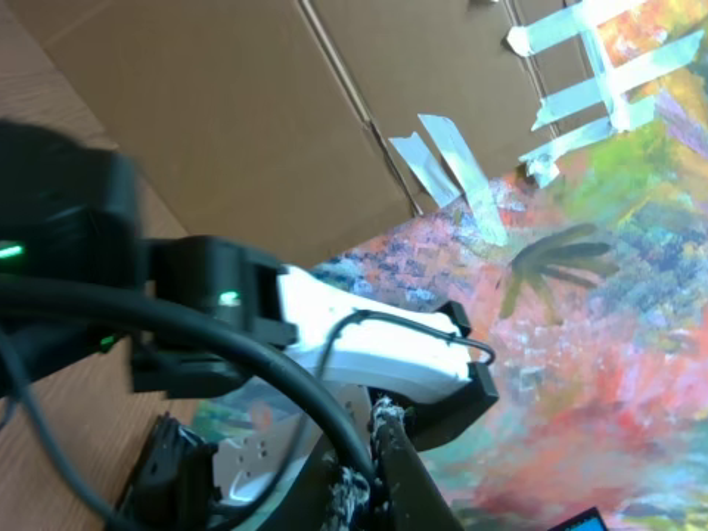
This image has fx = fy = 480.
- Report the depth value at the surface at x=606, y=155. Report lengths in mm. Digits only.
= 942
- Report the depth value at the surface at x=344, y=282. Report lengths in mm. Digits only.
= 1080
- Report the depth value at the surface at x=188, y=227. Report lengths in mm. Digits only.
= 1006
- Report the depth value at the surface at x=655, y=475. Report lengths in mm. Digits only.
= 1424
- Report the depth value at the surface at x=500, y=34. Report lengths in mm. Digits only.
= 833
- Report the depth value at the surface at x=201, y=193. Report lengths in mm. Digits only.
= 970
